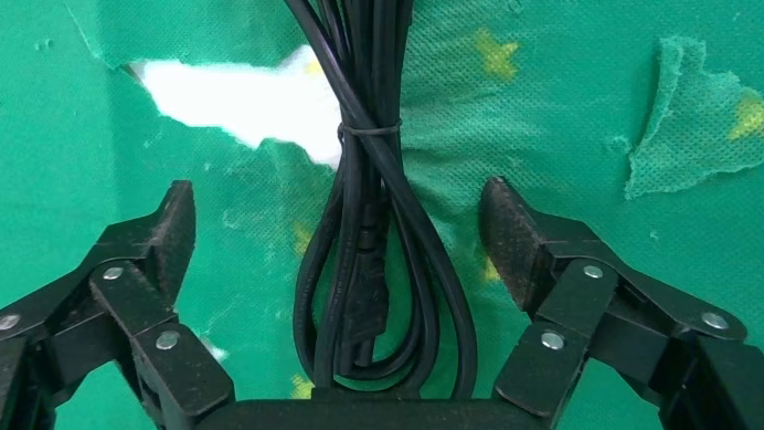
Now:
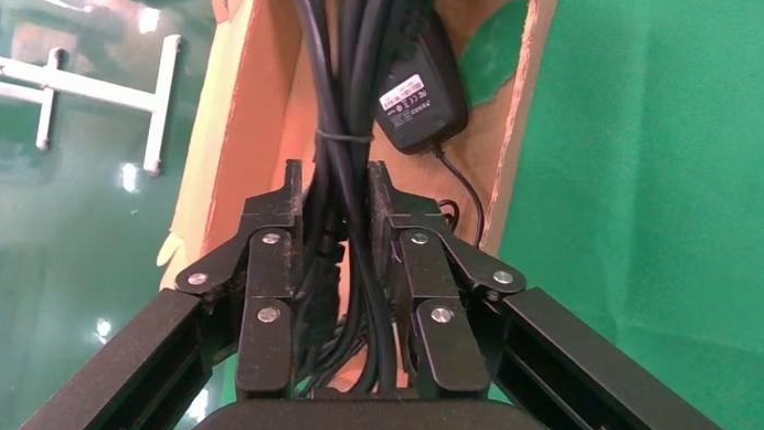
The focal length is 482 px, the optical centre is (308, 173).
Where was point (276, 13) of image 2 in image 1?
out of view
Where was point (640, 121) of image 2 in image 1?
out of view
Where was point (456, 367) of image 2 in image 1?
on the gripper
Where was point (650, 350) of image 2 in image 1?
out of view
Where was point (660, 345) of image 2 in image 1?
out of view
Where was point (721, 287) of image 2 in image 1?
out of view
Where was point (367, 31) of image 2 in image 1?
moved
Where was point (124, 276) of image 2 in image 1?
out of view
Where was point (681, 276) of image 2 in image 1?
out of view
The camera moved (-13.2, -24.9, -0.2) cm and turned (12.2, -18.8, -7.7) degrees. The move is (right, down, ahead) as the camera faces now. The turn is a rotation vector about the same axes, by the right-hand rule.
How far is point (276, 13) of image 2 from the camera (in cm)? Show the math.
Same point in image 1: out of view, so can't triangulate
Depth by eye ≈ 34.0 cm
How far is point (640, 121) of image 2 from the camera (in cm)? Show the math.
Same point in image 1: out of view, so can't triangulate
Depth by eye ≈ 22.5 cm
